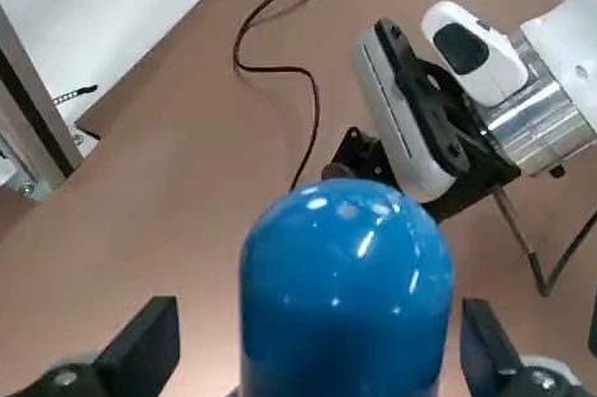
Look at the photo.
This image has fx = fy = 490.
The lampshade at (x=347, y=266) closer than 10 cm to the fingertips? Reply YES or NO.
YES
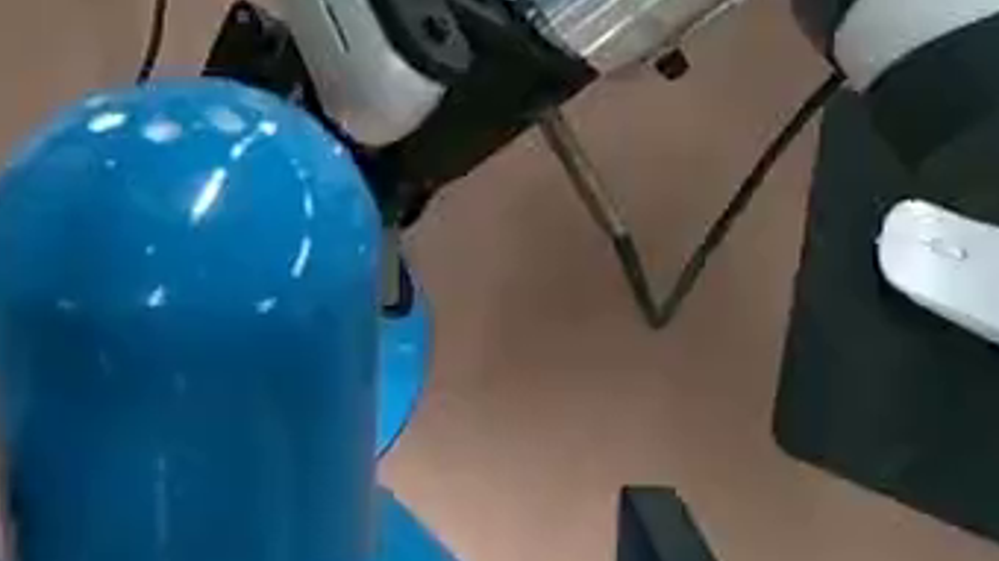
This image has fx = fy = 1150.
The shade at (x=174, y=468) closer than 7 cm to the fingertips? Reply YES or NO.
YES
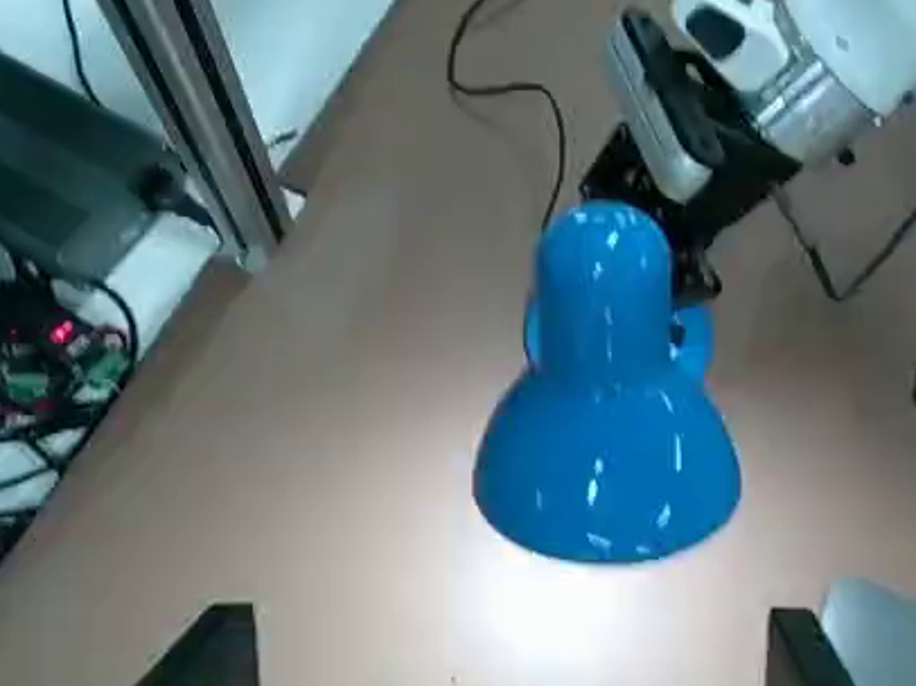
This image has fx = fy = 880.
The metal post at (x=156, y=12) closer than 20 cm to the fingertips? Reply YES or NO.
NO
